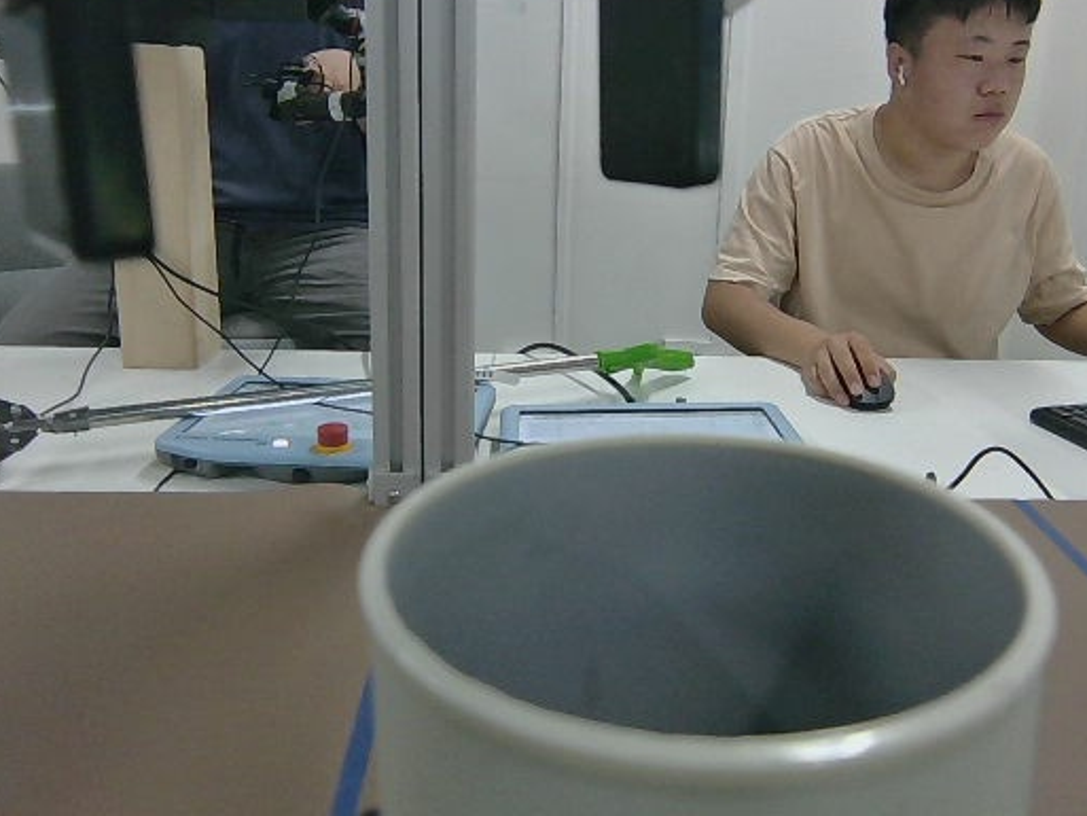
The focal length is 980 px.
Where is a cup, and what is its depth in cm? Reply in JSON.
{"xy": [632, 626], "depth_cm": 16.3}
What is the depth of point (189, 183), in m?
1.191
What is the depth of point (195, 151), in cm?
120.7
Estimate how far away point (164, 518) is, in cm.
60.3
